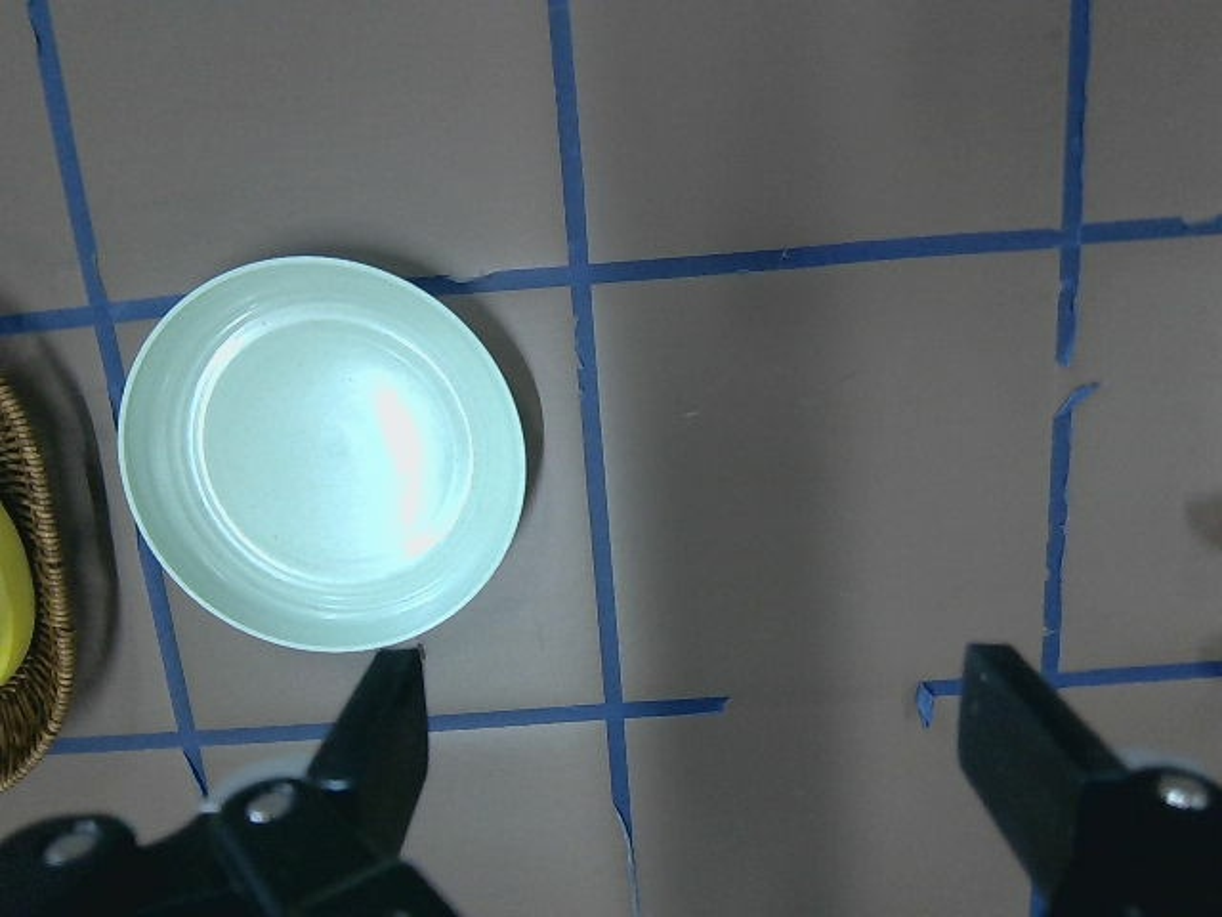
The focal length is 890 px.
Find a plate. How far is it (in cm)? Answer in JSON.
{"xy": [325, 453], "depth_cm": 45.0}
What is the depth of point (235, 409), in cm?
44.3
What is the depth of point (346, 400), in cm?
44.3
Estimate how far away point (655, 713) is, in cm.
49.2
